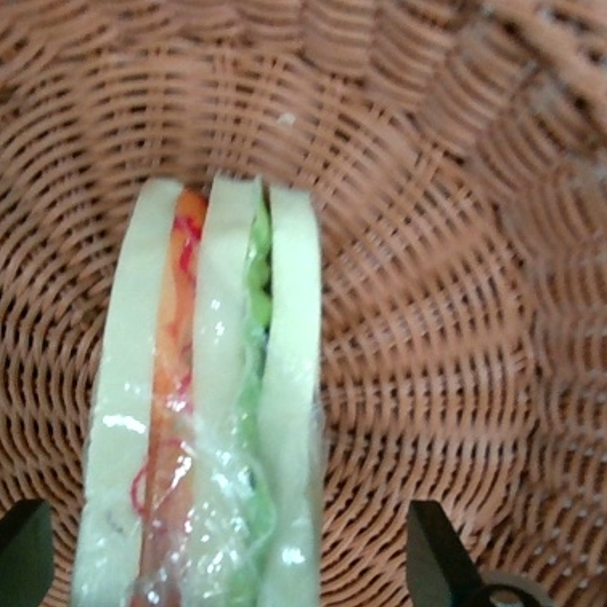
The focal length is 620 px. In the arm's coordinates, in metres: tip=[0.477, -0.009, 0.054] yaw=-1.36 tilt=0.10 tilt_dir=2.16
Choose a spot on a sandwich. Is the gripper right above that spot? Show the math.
Sandwich: at (206, 448)
Where the gripper would land: (234, 513)
Error right in the picture ≈ -0.003 m
Error up in the picture ≈ 0.026 m
Picture right, in the arm's axes = (cos(yaw), sin(yaw)) = (cos(-1.36), sin(-1.36)) = (0.209, -0.978)
Picture up, in the arm's axes = (-sin(yaw), cos(yaw)) = (0.978, 0.209)
Move = error right × picture right + error up × picture up = -0.003 × (0.209, -0.978) + 0.026 × (0.978, 0.209) = (0.025, 0.008) m
Target = tip + move = (0.477, -0.009) + (0.025, 0.008) = (0.502, -0.001) m
Distance to move = √(0.025² + 0.008²) = 0.026 m
Lined up (within 0.02 m)? 0.026 ≥ 0.02, so no
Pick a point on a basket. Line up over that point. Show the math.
Basket: at (516, 321)
Where the gripper would land: (234, 513)
Error right in the picture ≈ 0.080 m
Error up in the picture ≈ 0.043 m
Picture right, in the arm's axes = (cos(yaw), sin(yaw)) = (cos(-1.36), sin(-1.36)) = (0.209, -0.978)
Picture up, in the arm's axes = (-sin(yaw), cos(yaw)) = (0.978, 0.209)
Move = error right × picture right + error up × picture up = 0.080 × (0.209, -0.978) + 0.043 × (0.978, 0.209) = (0.059, -0.069) m
Target = tip + move = (0.477, -0.009) + (0.059, -0.069) = (0.536, -0.078) m
Distance to move = √(0.059² + (-0.069)²) = 0.091 m
Lined up before moving (within 0.02 m)? 0.091 ≥ 0.02, so no
